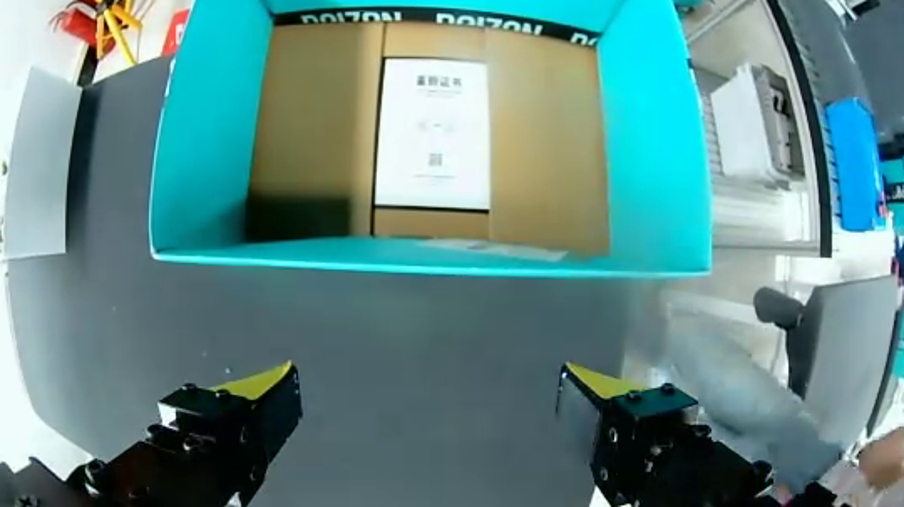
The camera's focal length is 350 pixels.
**Is the teal shoebox to the left or right of the white label in the image?**
left

**The white label wider than 30 cm?**
no

